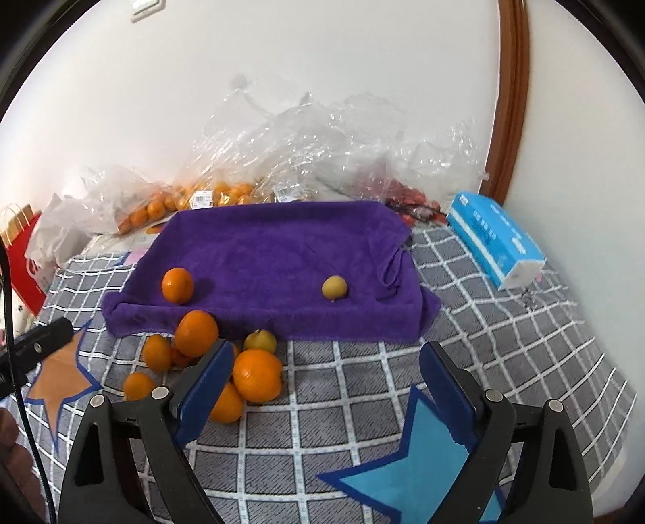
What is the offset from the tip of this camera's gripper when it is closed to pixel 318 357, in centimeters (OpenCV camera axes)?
(-0.9, 3.9, 8.6)

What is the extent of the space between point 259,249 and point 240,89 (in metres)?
0.33

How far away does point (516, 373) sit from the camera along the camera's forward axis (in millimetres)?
181

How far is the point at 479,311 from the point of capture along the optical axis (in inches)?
9.34

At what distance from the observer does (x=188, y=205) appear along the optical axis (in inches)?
15.93

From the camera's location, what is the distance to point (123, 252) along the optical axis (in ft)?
1.06

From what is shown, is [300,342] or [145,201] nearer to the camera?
[300,342]

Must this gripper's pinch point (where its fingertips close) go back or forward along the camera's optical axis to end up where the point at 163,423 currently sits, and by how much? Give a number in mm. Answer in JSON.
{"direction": "back", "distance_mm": 78}

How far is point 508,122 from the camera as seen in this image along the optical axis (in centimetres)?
37.5

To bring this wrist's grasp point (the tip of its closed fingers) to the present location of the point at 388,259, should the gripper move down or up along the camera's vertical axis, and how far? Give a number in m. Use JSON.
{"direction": "up", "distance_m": 0.053}

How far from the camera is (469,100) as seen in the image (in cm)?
38.3

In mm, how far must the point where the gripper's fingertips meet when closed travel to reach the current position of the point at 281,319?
89

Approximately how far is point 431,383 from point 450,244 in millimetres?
283

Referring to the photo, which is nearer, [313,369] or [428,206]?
[313,369]

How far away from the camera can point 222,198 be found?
1.240ft

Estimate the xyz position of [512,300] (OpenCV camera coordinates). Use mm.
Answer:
(236, 33, 251)

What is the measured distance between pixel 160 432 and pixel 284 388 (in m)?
0.15

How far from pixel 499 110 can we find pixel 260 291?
630mm

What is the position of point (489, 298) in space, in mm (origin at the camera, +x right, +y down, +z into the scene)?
(197, 29, 255)

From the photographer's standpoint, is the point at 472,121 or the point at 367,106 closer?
the point at 367,106

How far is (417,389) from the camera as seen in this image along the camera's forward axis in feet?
0.61

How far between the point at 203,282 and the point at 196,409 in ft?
0.77

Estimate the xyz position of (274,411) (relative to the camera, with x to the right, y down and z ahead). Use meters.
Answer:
(-0.042, 0.110, 0.175)

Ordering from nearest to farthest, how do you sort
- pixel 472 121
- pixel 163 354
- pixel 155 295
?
pixel 163 354 → pixel 155 295 → pixel 472 121

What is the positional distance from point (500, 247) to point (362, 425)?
25.9cm

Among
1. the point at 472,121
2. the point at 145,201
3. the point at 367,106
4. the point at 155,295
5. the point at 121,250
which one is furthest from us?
the point at 472,121

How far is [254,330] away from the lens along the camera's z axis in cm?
21.4
